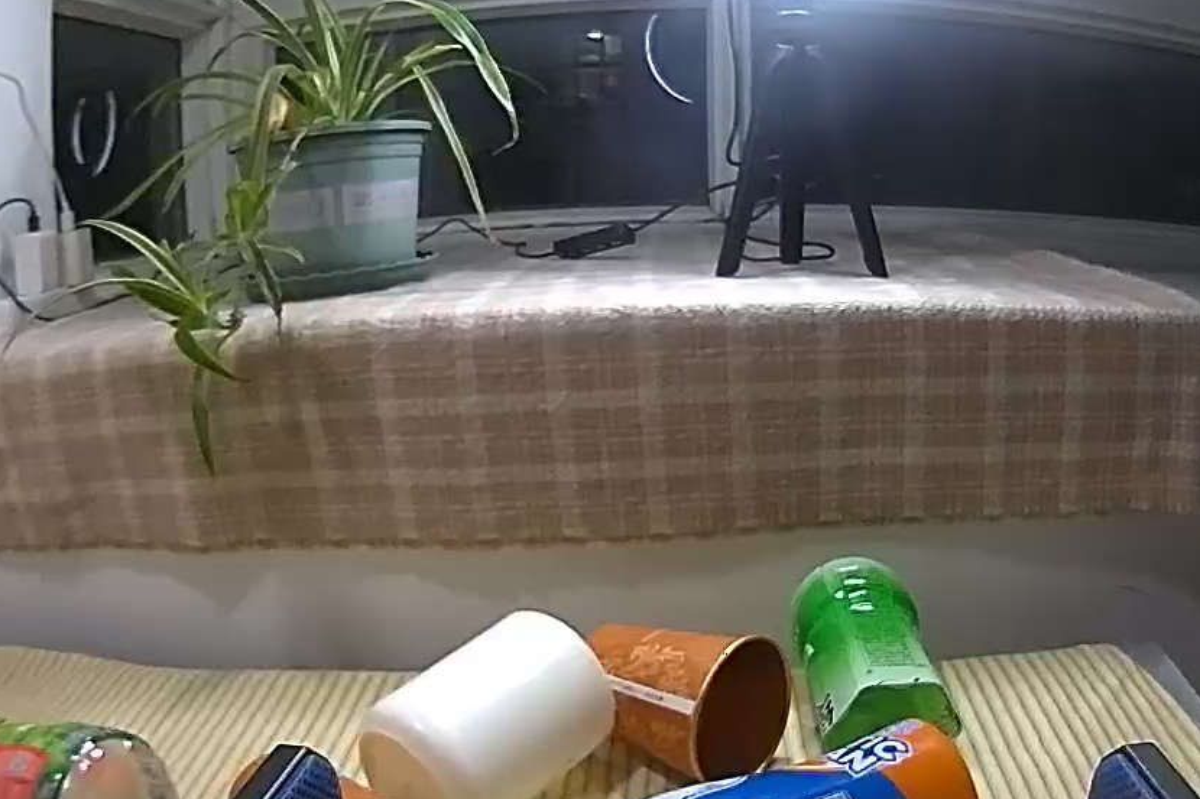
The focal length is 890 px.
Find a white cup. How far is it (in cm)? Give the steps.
Location: (512, 708)
Opposite edges: (436, 664), (540, 793)
Span in pixels = √((540 - 436)² + (793 - 664)²) = 166 px
Actual span ≈ 6.8 cm
Distance = focal length · actual span / span in pixels = 890 · 6.8 / 166 = 36.5 cm
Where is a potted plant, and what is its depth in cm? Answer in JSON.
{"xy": [318, 135], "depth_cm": 51.2}
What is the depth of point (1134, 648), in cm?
48.7
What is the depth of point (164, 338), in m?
0.45
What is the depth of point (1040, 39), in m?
1.14
